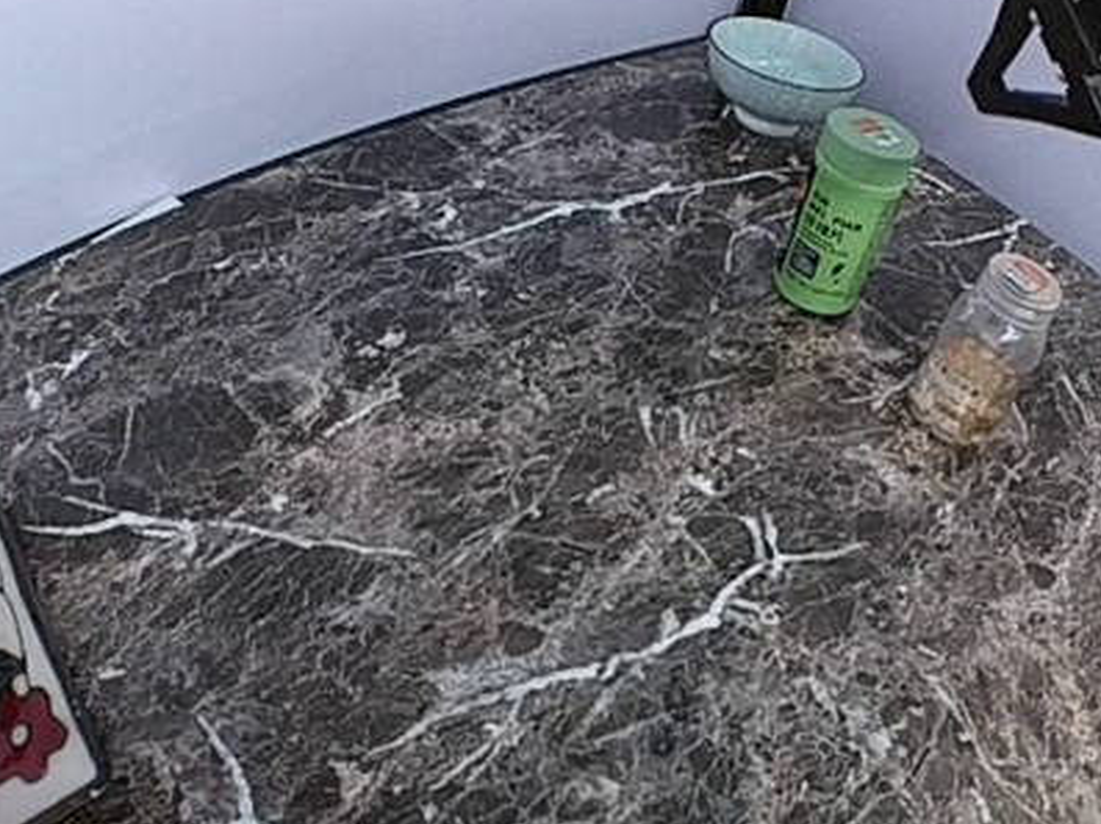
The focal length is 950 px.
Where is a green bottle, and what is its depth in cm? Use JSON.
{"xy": [869, 153], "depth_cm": 42.8}
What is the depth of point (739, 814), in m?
0.330
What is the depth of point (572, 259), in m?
0.506
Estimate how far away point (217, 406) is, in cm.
40.4
